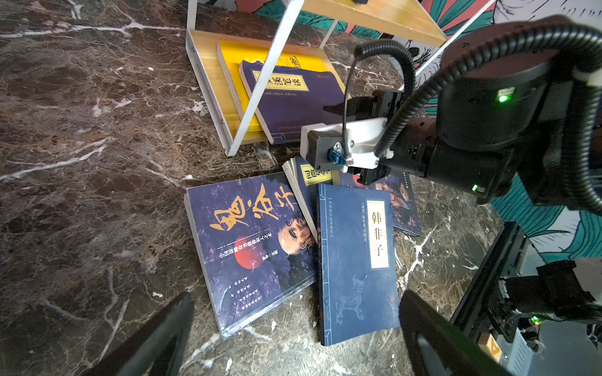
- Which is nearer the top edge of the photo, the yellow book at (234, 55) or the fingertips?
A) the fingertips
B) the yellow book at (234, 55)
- B
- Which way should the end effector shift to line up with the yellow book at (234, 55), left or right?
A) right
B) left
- B
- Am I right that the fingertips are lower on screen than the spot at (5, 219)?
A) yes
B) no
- A
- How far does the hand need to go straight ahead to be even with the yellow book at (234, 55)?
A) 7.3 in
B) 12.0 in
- B
